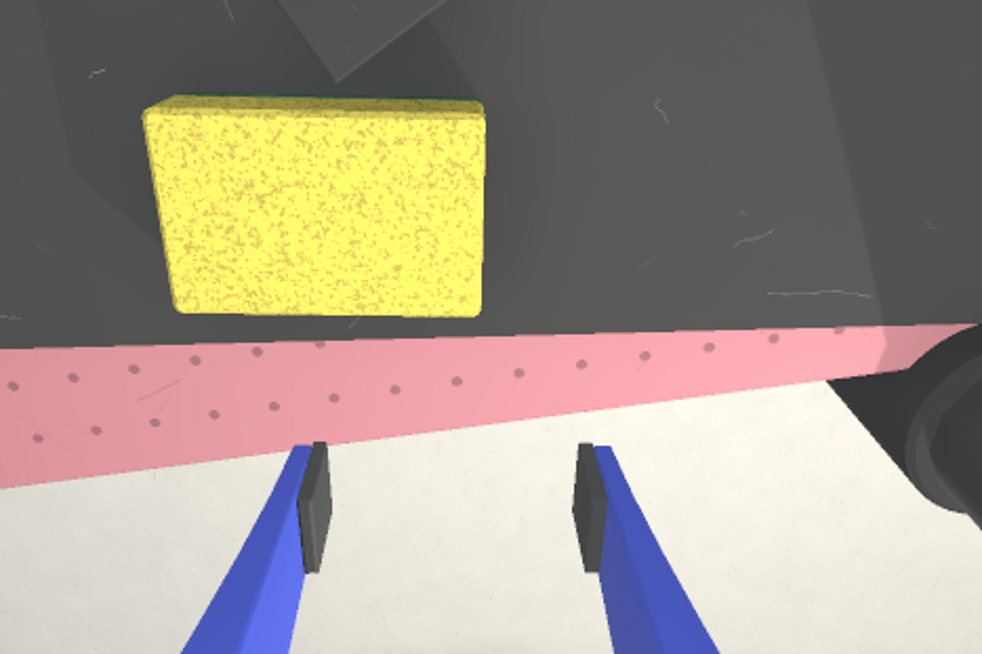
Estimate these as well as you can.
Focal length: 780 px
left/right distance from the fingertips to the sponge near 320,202 4.7 cm left
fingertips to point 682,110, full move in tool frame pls 8.5 cm right, 2.9 cm up and 18.7 cm forward
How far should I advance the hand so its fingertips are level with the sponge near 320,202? Approximately 15.4 cm
